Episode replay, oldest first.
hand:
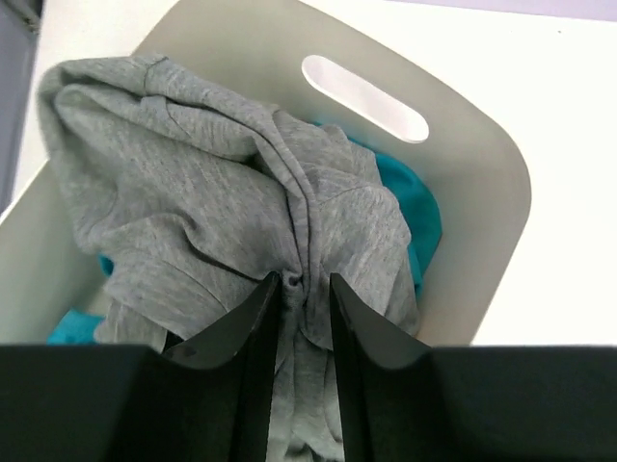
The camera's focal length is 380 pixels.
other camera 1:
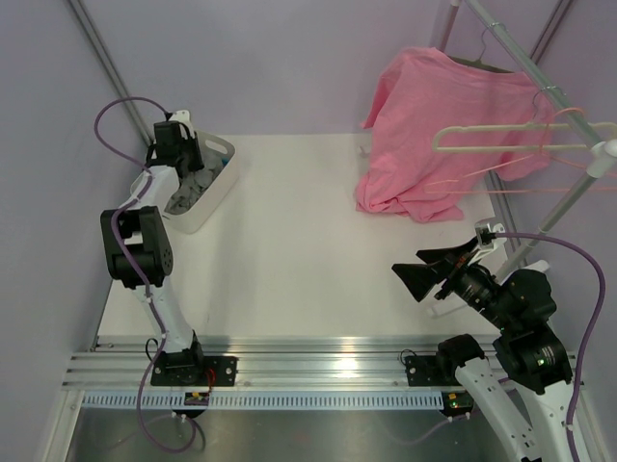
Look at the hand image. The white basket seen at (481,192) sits 207 millimeters from the camera.
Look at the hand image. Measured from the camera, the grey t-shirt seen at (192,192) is 148 millimeters away.
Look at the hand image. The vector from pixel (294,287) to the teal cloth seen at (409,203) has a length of 143 millimeters.
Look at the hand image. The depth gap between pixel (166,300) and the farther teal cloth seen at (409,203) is 115 millimeters.
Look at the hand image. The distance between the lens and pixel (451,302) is 197 millimeters.
